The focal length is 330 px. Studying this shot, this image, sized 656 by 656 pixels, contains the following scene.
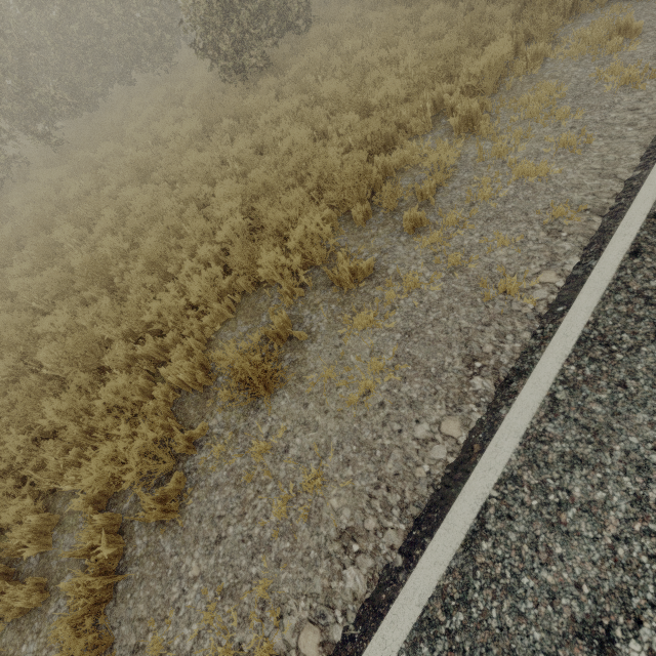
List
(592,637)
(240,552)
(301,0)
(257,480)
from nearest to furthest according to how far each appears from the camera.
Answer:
(592,637) < (240,552) < (257,480) < (301,0)

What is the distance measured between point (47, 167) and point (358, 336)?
15.4 m

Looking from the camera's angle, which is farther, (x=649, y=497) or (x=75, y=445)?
(x=75, y=445)

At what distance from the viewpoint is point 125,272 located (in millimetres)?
6324

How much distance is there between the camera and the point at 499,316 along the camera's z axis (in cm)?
345

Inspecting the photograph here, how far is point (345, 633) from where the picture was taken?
7.82ft

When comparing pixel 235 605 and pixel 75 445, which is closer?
pixel 235 605

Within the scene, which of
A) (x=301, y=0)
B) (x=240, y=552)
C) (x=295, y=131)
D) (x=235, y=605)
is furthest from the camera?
(x=301, y=0)

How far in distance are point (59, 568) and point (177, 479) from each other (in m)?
1.55

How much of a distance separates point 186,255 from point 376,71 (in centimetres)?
584

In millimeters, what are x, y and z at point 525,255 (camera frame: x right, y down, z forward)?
(2283, -836, 3795)

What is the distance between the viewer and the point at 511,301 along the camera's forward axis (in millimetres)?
3506

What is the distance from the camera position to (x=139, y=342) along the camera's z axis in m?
5.34

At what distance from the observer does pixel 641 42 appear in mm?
5453

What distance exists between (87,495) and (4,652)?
4.67 feet

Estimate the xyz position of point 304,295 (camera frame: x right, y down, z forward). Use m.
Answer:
(-0.32, -0.45, 4.58)

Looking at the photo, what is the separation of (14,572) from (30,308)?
5.29 metres

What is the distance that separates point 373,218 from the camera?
16.6 ft

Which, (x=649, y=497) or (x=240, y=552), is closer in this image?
(x=649, y=497)

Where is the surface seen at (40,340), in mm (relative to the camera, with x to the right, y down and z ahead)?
(-5081, 226, 5797)

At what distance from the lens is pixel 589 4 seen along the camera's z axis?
21.6 ft

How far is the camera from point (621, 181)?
391cm

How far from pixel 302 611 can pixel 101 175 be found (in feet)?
39.0
